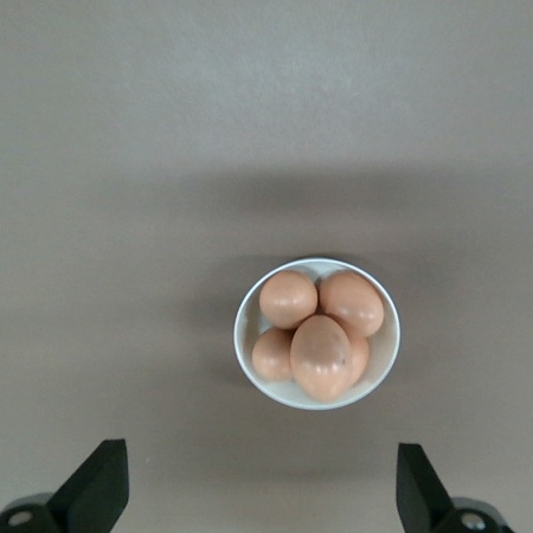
Input: 10 cm forward along the gripper axis — would that still leave it short of the bowl located at (245,346)?
Output: Yes.
Input: If the jaws kept going straight ahead, would they pass within 1 cm of the bowl located at (245,346)?
Output: No.
